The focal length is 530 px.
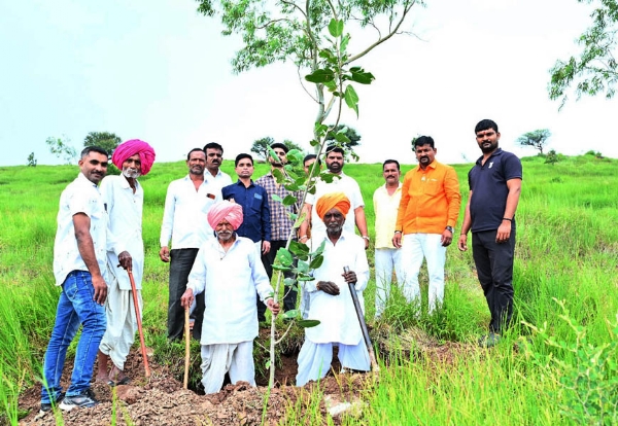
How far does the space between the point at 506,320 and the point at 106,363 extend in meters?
3.32

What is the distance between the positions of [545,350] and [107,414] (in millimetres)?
3073

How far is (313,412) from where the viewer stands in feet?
10.0

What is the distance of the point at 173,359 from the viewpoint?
480cm

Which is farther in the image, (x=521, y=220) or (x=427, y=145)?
(x=521, y=220)

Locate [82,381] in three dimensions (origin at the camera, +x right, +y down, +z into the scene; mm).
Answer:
(-1507, 1123, 3541)

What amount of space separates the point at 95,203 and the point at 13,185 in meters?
20.0

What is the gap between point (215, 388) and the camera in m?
4.21

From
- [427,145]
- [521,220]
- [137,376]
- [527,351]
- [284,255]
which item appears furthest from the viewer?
[521,220]

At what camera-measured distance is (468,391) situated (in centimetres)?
294

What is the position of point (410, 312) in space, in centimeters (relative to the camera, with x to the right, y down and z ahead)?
(96, 94, 500)

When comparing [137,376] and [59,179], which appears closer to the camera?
[137,376]

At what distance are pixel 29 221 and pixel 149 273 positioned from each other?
4.72 m

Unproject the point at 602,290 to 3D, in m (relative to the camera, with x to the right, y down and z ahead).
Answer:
(2.76, 0.73, 5.00)

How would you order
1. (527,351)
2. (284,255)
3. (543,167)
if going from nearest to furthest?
(527,351)
(284,255)
(543,167)

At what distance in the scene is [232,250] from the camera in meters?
4.23

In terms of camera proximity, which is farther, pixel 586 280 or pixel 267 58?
pixel 267 58

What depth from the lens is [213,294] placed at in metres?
4.20

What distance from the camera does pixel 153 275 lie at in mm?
8234

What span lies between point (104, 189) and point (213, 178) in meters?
1.40

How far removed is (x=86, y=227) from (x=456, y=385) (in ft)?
8.43

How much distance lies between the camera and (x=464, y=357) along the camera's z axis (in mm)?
4004

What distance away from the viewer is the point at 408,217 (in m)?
5.48
